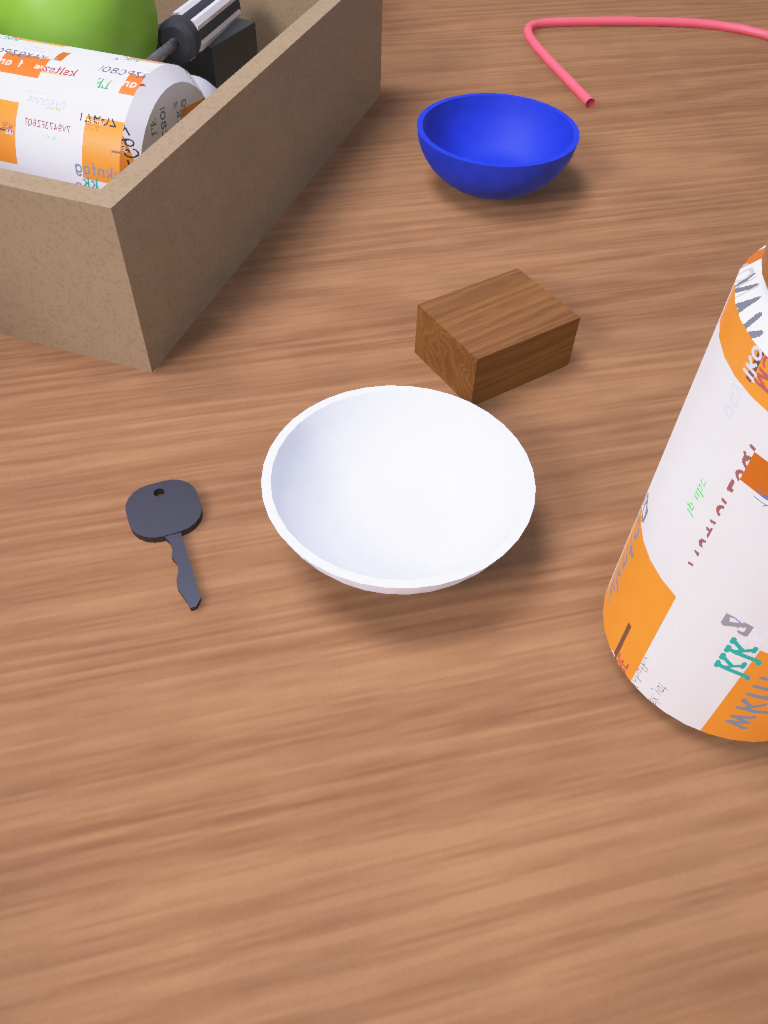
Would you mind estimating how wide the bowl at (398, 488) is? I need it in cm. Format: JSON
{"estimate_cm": 9.0}

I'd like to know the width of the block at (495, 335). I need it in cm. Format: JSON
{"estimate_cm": 6.2}

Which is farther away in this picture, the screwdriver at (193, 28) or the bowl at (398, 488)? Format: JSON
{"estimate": "screwdriver"}

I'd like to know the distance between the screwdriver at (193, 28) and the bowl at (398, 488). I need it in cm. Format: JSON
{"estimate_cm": 30.6}

